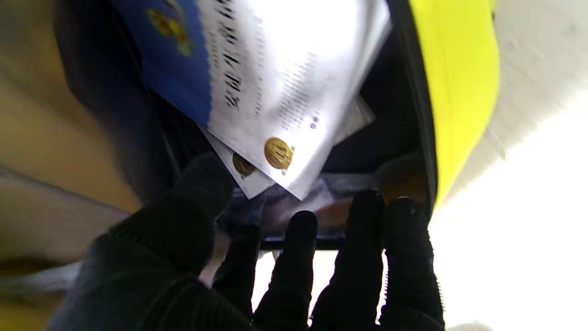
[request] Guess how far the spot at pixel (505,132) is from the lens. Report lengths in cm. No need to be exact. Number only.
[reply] 12
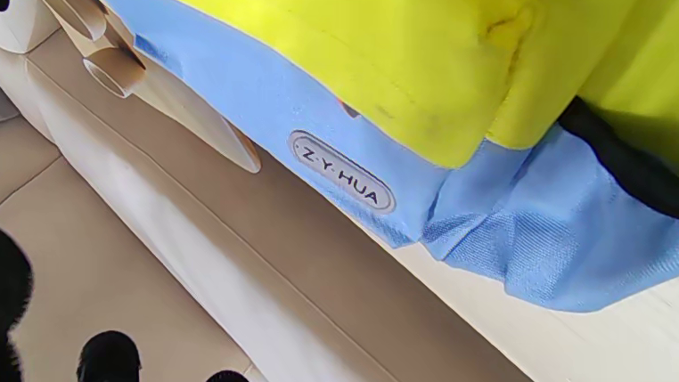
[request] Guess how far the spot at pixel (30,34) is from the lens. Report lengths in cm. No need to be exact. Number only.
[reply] 72
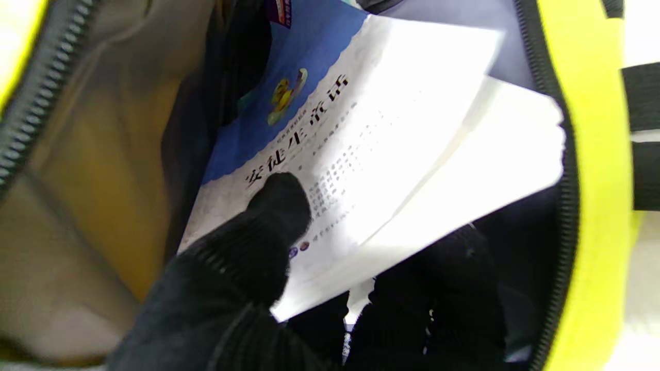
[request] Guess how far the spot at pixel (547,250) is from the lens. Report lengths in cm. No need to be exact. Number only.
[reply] 12
